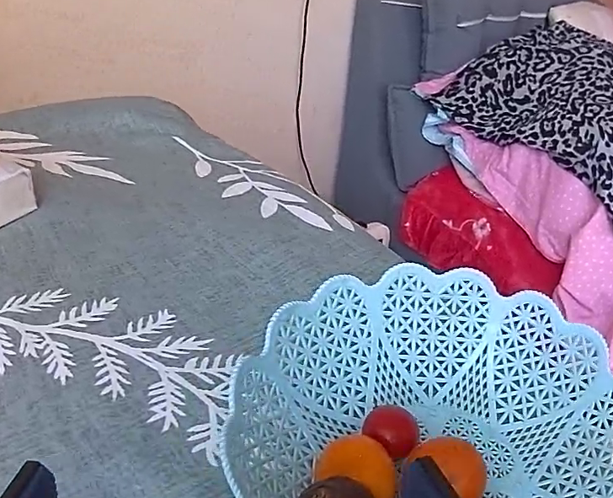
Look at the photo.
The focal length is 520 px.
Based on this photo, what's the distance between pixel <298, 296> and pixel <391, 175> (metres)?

1.341 metres

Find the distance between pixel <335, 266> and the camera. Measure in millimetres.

380 millimetres

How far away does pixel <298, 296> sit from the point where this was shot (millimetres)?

352 millimetres

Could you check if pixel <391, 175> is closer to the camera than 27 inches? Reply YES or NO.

NO

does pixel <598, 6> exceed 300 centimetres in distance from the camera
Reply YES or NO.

NO

